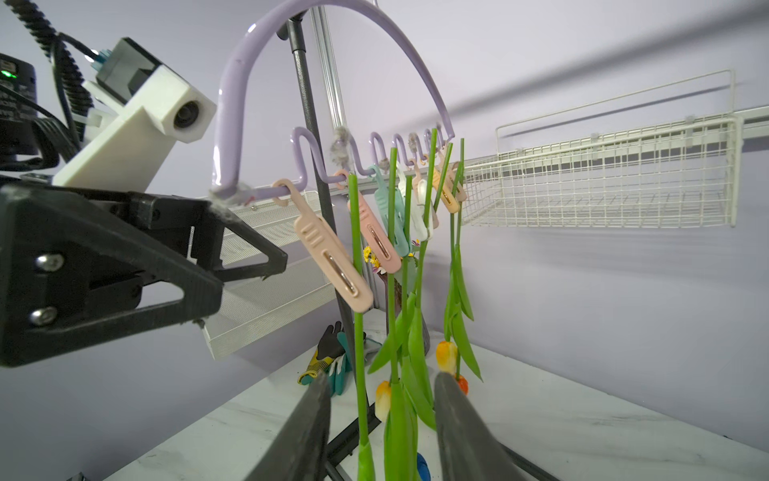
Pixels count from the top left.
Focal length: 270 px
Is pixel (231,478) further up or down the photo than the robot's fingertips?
In the photo, pixel (231,478) appears further down.

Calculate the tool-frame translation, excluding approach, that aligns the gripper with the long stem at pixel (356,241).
It's 1 cm to the left and 3 cm up in the gripper's frame.

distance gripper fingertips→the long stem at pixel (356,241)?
Close to 6 cm.

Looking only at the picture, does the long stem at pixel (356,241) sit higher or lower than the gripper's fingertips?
In the picture, the long stem at pixel (356,241) appears higher than the gripper's fingertips.

